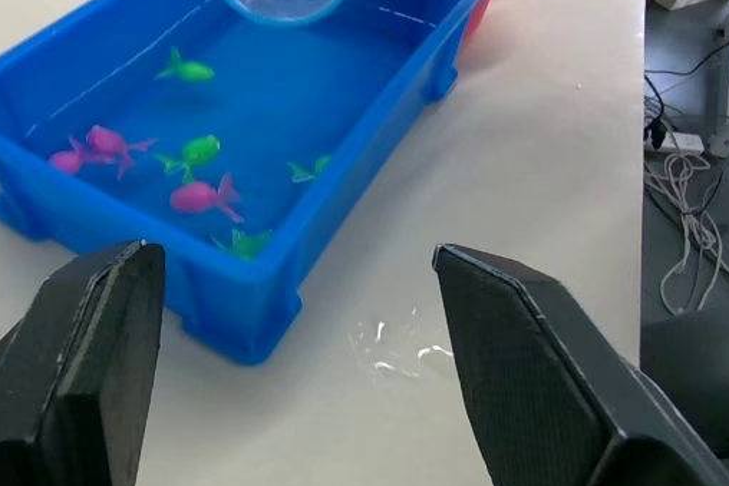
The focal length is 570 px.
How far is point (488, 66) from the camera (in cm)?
43.8
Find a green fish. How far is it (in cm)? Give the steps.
Position in the image: (201, 151)
Endpoints: (166, 171), (220, 149)
Span in the image = sqrt((220 - 166)^2 + (171 - 149)^2) = 58 px
Physical span ≈ 3.5 cm
Depth = focal length * physical span / span in the image = 570 * 3.5 / 58 = 34.4 cm
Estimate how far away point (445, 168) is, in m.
0.366
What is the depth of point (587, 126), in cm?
40.4
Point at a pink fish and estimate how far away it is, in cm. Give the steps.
Position in the image: (197, 197)
Endpoints: (173, 206), (240, 197)
Span in the image = sqrt((240 - 173)^2 + (206 - 197)^2) = 68 px
Physical span ≈ 3.8 cm
Depth = focal length * physical span / span in the image = 570 * 3.8 / 68 = 31.9 cm
